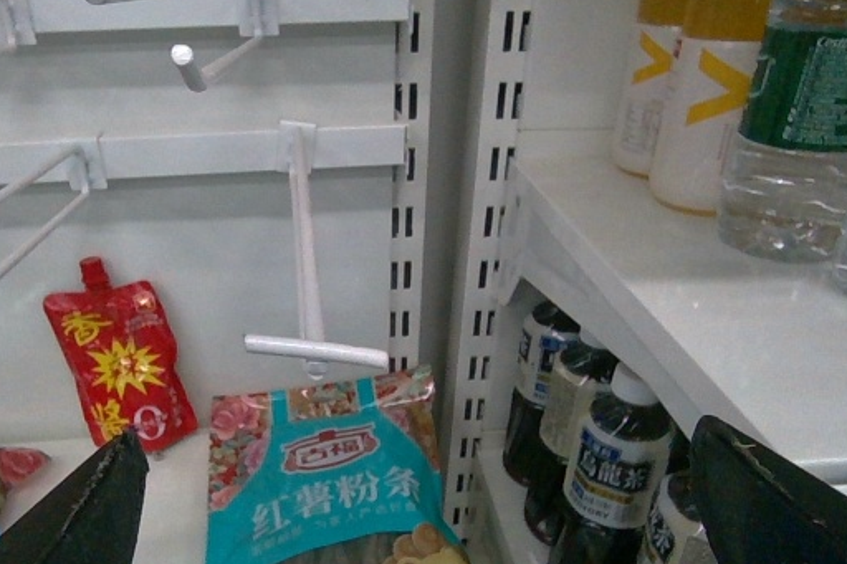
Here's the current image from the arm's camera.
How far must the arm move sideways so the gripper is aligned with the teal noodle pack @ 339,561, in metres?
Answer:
left 0.016 metres
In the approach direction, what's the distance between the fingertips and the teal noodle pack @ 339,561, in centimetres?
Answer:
approximately 21.0 centimetres
